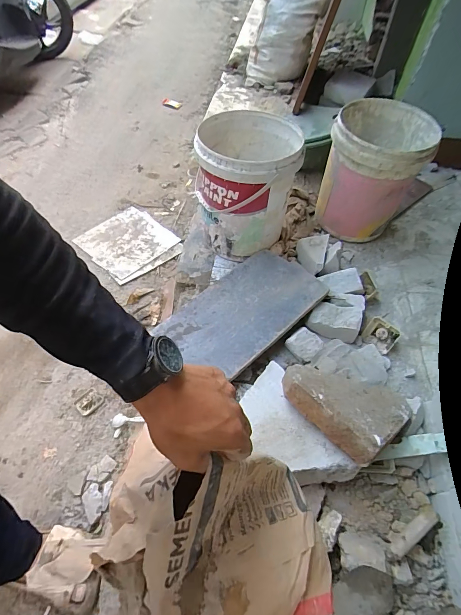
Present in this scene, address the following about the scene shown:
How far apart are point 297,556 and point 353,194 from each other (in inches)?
41.43

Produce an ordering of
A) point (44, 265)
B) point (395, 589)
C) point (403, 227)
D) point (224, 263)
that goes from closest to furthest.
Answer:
1. point (44, 265)
2. point (395, 589)
3. point (224, 263)
4. point (403, 227)

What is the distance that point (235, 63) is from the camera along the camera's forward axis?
2230 mm

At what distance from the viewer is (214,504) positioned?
35.9 centimetres

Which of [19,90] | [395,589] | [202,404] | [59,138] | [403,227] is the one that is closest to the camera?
[202,404]

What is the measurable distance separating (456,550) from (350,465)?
0.254 metres

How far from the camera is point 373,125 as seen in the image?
1.260 m

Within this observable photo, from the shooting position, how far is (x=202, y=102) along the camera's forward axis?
2.222 metres

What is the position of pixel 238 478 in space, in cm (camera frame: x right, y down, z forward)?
(0.9, 19.2, 38.6)

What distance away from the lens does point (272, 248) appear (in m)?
1.186

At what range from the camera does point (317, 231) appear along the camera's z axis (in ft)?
4.390

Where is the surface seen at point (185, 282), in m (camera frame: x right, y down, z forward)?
(-0.148, -0.083, 1.139)

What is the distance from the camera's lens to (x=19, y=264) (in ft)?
0.781

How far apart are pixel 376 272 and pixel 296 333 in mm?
457

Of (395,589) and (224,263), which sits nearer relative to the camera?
(395,589)

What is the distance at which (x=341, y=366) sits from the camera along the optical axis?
0.933 metres

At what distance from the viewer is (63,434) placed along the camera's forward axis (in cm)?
92.3

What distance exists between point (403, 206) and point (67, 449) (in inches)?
60.26

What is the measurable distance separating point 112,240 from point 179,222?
293 millimetres

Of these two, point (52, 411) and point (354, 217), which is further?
point (354, 217)

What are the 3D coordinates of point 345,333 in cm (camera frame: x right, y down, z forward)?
(32.8, 7.3, 98.3)

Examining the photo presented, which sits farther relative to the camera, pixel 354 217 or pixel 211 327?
pixel 354 217

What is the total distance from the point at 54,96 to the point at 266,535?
2600mm
